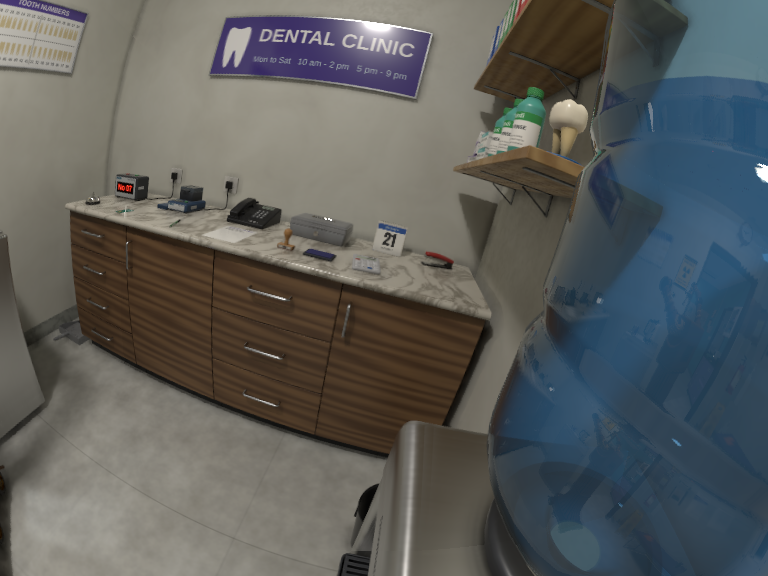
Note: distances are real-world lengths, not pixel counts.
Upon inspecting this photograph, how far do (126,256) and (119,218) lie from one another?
0.546 ft

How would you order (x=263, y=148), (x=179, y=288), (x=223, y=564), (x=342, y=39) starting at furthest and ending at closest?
(x=263, y=148)
(x=342, y=39)
(x=179, y=288)
(x=223, y=564)

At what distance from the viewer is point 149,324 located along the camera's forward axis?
4.162 feet

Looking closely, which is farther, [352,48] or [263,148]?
[263,148]

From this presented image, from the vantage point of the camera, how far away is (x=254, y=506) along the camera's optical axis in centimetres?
101.7

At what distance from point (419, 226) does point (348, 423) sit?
0.941 metres

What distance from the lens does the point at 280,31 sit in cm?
127.4

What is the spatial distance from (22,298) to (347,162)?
2.040 meters

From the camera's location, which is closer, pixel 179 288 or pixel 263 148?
pixel 179 288

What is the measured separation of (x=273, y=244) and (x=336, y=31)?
3.534 ft

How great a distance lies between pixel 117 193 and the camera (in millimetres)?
1366

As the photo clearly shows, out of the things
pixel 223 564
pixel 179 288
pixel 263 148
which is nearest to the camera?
pixel 223 564

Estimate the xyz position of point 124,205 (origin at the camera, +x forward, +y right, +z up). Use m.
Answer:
(1.270, -1.275, 0.405)

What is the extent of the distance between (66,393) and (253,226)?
132.4 cm

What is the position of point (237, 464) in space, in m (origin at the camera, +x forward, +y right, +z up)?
(1.177, -0.612, -0.738)

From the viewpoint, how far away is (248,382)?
129.4 cm

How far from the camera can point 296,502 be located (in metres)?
1.094

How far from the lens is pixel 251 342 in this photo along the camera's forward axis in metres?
1.226

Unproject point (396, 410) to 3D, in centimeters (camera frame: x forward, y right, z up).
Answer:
(125.8, 4.9, -48.1)

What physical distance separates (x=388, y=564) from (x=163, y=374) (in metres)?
1.611

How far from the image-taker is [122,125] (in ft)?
4.917

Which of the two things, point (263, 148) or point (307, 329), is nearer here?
point (307, 329)

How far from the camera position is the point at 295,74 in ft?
4.427
